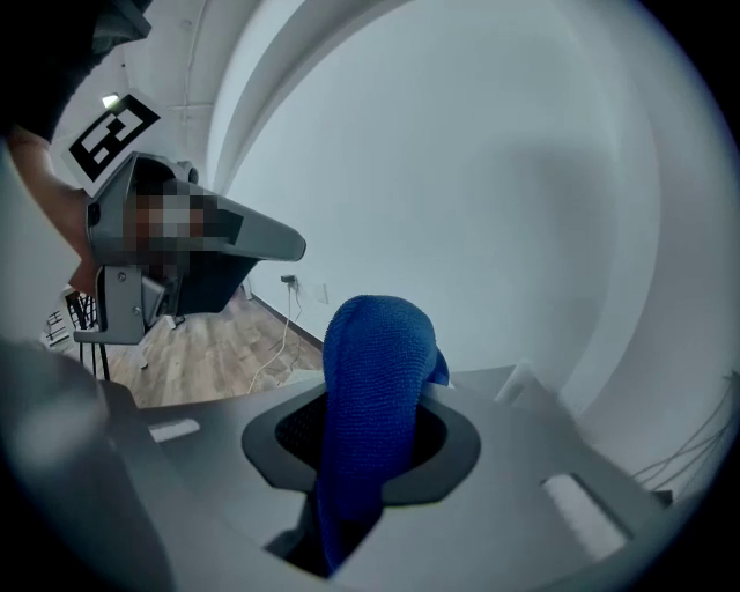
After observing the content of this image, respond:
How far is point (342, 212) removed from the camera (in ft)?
1.66

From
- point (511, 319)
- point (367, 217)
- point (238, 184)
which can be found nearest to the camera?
point (511, 319)

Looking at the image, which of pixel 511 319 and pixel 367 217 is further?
pixel 367 217

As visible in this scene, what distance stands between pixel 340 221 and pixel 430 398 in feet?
1.77

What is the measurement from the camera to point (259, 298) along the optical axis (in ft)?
5.08

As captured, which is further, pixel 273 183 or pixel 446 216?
pixel 273 183

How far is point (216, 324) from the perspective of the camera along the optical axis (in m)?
1.23

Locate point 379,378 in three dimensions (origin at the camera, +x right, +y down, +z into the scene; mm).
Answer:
(5, 39, 74)

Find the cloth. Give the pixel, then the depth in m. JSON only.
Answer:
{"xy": [372, 383], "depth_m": 0.074}

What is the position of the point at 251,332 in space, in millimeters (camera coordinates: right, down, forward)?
(-846, 291, 1098)

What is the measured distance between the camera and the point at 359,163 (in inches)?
16.04

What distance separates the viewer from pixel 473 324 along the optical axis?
35.2cm

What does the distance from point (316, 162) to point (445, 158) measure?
0.45 metres

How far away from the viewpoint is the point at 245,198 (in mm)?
1131

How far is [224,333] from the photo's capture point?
3.565 feet

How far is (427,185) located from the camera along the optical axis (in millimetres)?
323

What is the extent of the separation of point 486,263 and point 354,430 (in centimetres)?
34.9

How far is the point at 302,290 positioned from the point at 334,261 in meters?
0.32
